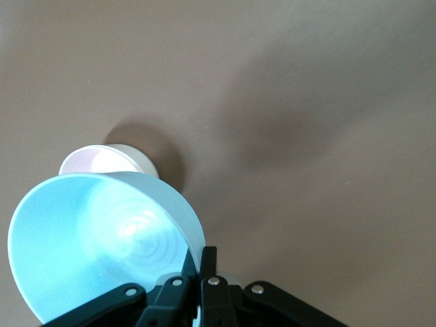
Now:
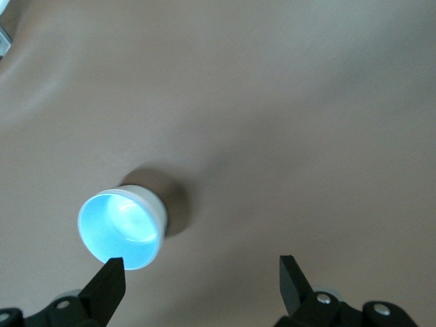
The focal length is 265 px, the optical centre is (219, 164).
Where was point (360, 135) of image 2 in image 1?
[401, 24]
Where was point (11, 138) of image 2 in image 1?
out of view
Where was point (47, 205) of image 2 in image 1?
[28, 183]
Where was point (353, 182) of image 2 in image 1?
[394, 96]
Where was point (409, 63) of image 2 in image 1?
out of view
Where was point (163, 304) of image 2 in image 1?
hidden
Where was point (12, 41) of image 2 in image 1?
out of view
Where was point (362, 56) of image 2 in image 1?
out of view
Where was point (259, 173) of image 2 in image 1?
[267, 103]
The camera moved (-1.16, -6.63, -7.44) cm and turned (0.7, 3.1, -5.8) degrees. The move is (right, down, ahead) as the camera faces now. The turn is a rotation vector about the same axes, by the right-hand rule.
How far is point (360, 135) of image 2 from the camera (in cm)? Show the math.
In image 1: (401, 24)
Lens distortion: small
Without the rotation = (401, 24) rotated by (-0.7, -3.1, 5.8) degrees = (392, 51)
Parallax in y = 51 - 135 = -84 px
Pixels from centre = 51 - 164 = -113 px
Depth = (focal length · move down - pixels from centre · move ahead) / parallax = (265 · (-6.63) - (-113) · (-7.44)) / (-84) = (-1756.95 - 840.72) / (-84) = -2597.67 / (-84) = 30.9 cm
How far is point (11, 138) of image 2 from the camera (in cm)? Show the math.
In image 1: out of view, so can't triangulate
Depth by eye ≈ 41.2 cm
